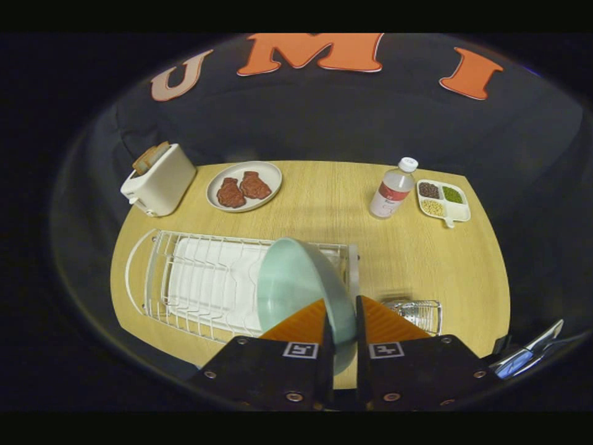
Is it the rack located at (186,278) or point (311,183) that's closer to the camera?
the rack located at (186,278)

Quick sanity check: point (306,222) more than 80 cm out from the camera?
no

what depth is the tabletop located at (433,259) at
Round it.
roughly 29 cm

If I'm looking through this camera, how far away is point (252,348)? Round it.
roughly 7 cm

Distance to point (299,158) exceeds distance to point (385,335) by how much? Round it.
roughly 43 cm

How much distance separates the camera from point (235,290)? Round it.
roughly 29 cm

